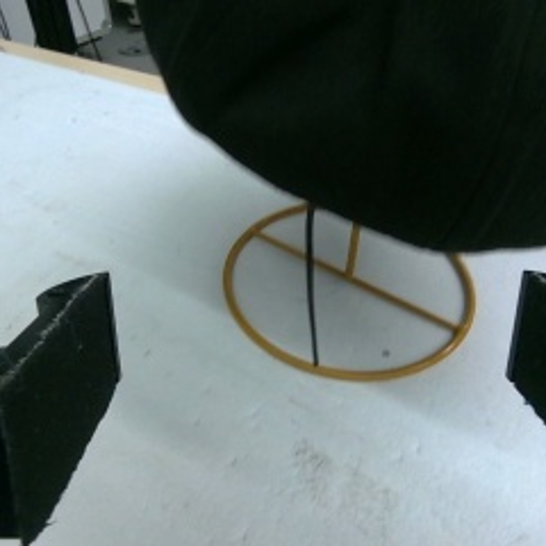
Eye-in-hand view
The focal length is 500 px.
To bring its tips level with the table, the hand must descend six inches.
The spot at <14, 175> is zero inches above the table.
